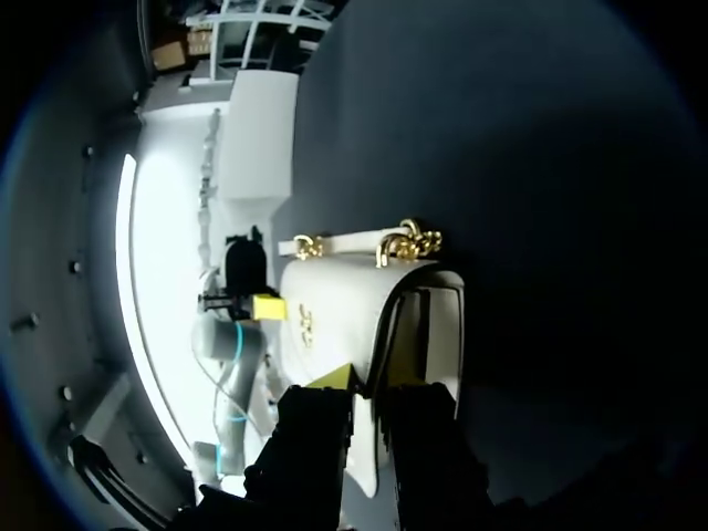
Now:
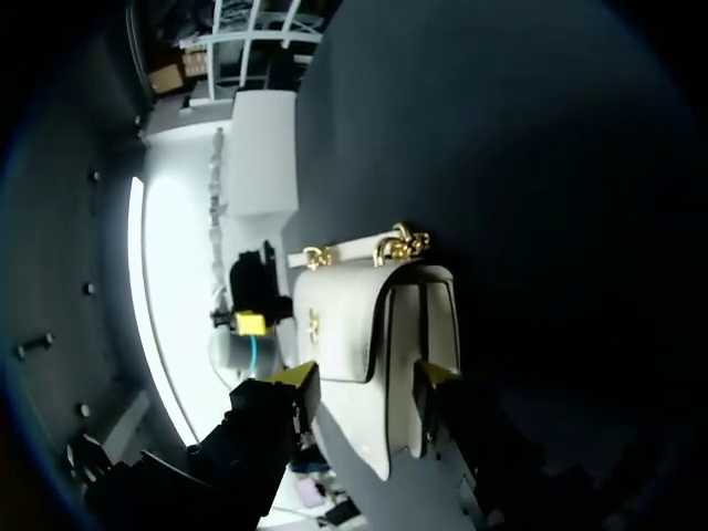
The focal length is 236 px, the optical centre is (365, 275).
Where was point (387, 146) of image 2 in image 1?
[398, 137]
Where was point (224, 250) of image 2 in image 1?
[211, 233]
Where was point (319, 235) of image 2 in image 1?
[313, 224]
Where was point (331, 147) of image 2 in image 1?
[333, 134]
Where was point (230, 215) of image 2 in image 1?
[220, 197]
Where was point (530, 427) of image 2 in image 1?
[529, 438]
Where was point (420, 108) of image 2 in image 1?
[439, 102]
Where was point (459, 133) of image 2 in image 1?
[481, 131]
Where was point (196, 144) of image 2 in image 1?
[192, 124]
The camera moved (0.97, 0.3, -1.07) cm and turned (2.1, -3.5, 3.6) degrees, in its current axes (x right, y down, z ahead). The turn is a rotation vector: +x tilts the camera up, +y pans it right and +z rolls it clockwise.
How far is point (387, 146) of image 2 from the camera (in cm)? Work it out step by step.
In image 1: (398, 137)
Lens distortion: too large to triangulate
Estimated depth ≈ 16.1 cm
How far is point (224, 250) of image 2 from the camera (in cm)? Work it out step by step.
In image 1: (211, 233)
Lens distortion: too large to triangulate
Estimated depth ≈ 180.6 cm
